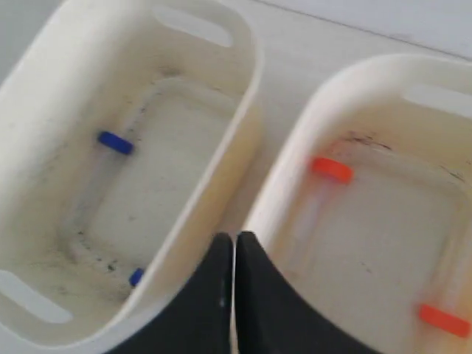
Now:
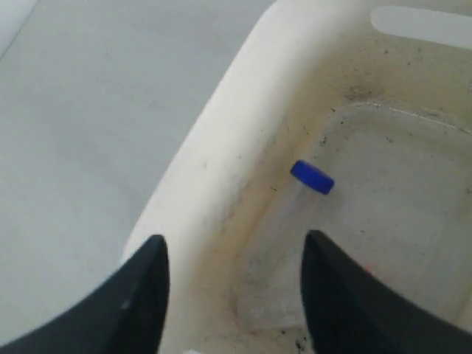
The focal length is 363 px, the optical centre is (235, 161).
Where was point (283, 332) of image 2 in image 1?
[99, 259]
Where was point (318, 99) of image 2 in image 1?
[135, 73]
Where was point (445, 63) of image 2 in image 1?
[208, 55]
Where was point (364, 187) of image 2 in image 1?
[169, 146]
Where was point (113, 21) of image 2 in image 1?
out of view
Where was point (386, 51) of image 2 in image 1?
[172, 41]
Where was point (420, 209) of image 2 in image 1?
[204, 162]
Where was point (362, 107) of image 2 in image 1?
[174, 82]
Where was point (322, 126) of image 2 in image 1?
[142, 96]
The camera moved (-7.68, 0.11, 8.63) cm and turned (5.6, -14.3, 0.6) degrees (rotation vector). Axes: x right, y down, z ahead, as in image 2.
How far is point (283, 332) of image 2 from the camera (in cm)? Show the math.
Match in image 1: (99, 259)
Lens distortion: small
Corrected for the turn = (99, 259) rotated by (-5.6, 14.3, -0.6) degrees = (194, 292)
Parallax in x = 194 - 283 = -89 px
Pixels from centre = 194 - 235 = -41 px
Depth = (focal length · move right - pixels from centre · move ahead) / parallax = (363 · (-7.68) - (-41) · 8.63) / (-89) = (-2787.84 - (-353.83)) / (-89) = -2434.01 / (-89) = 27.3 cm
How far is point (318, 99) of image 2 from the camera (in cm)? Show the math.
Match in image 1: (135, 73)
Lens distortion: small
Corrected for the turn = (135, 73) rotated by (-5.6, 14.3, -0.6) degrees = (228, 113)
Parallax in x = 228 - 318 = -90 px
Pixels from centre = 228 - 235 = -7 px
Depth = (focal length · move right - pixels from centre · move ahead) / parallax = (363 · (-7.68) - (-7) · 8.63) / (-90) = (-2787.84 - (-60.41)) / (-90) = -2727.43 / (-90) = 30.3 cm
